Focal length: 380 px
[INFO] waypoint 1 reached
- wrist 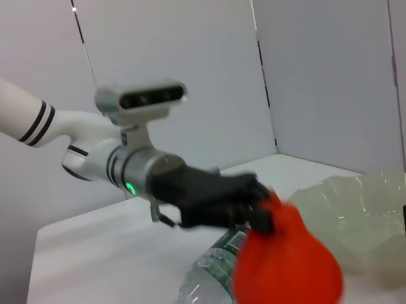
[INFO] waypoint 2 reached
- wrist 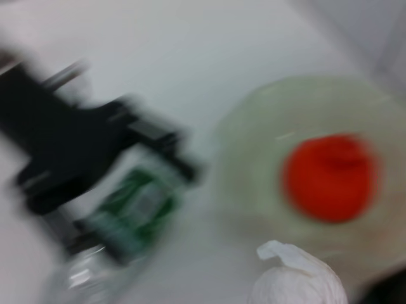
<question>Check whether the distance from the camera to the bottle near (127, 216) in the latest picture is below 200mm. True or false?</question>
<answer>false</answer>
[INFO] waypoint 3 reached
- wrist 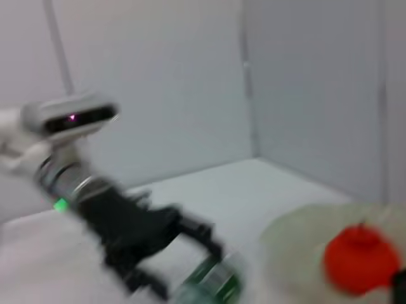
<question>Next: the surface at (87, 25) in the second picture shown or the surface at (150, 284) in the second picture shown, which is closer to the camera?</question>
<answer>Closer: the surface at (150, 284) in the second picture shown</answer>
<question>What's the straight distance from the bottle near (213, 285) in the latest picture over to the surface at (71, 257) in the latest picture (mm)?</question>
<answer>Roughly 306mm in a straight line.</answer>
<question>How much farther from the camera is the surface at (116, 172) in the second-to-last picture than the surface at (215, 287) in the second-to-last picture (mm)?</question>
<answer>The surface at (116, 172) in the second-to-last picture is farther by 74mm.</answer>
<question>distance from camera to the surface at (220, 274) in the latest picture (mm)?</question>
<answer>That's 419mm.</answer>
